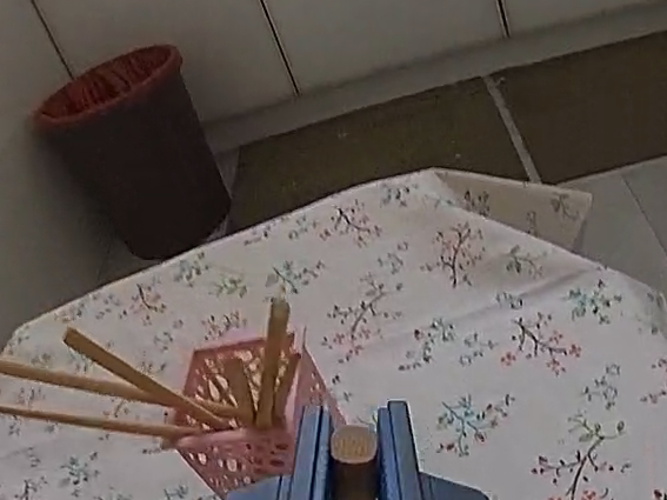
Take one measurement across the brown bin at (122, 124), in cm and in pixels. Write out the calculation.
Actual size ≈ 22.3 cm
Edges: (81, 184), (203, 129)
Size in the image = sqrt((203 - 81)^2 + (184 - 129)^2) = 134 px
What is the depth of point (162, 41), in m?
1.270
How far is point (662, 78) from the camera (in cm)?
117.8
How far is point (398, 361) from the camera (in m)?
0.513
